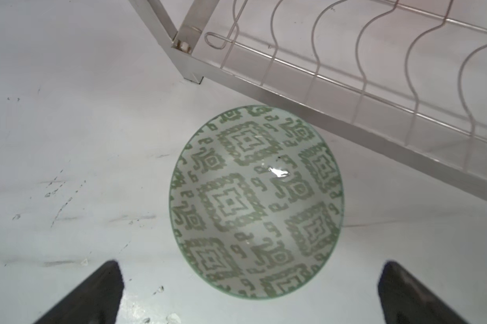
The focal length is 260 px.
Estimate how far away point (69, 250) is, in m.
0.241
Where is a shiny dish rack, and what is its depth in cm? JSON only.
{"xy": [474, 78], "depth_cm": 23.4}
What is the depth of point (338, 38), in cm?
26.4
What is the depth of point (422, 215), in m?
0.211
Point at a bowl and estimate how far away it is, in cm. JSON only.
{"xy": [256, 196], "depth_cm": 23.1}
